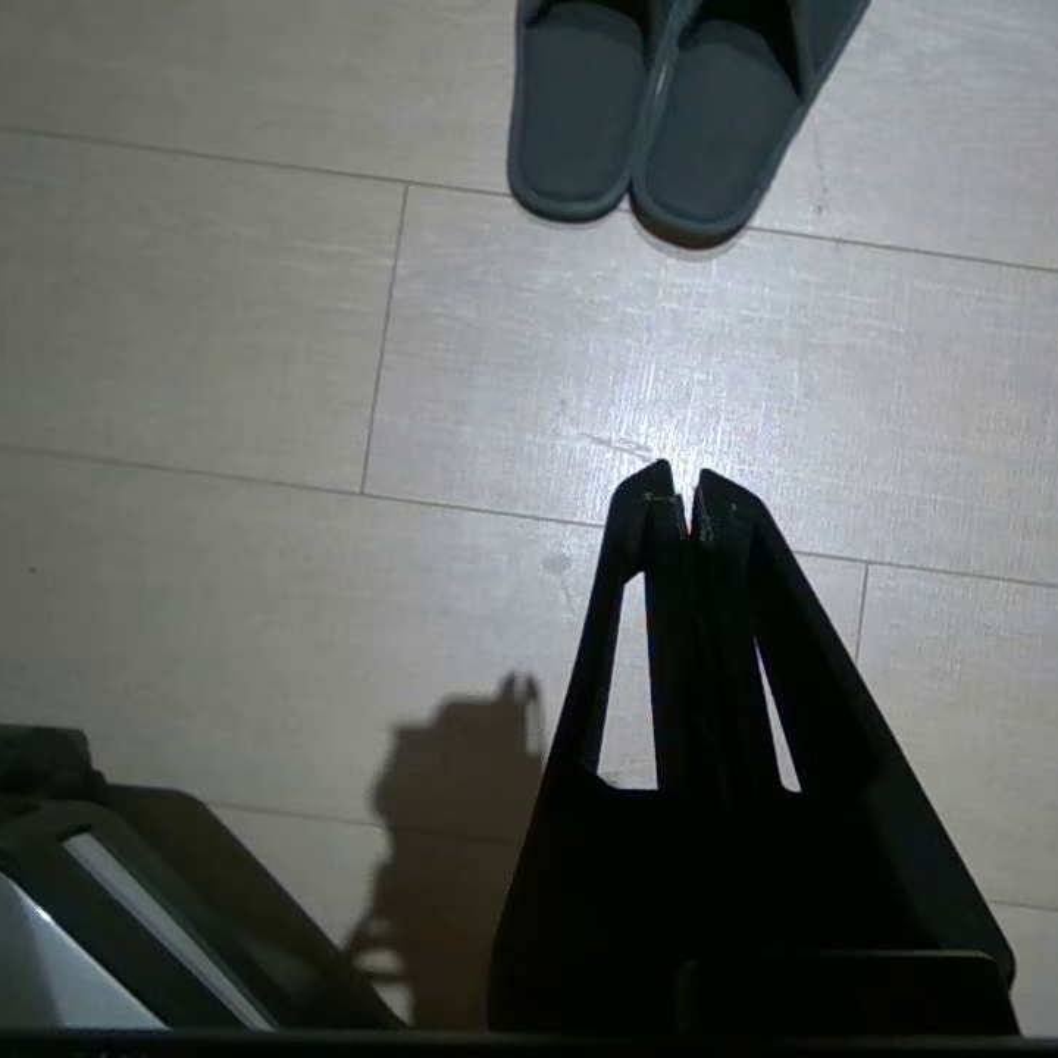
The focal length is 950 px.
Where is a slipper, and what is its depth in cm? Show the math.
Location: (756, 49)
Edge pixels: (660, 61), (794, 134)
Apparent size = sqrt((794 - 660)^2 + (134 - 61)^2) = 153 px
True size ≈ 9.4 cm
Distance = focal length * true size / apparent size = 950 * 9.4 / 153 = 58.4 cm
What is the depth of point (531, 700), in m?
0.580
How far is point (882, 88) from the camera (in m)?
0.597
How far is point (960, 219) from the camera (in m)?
0.596
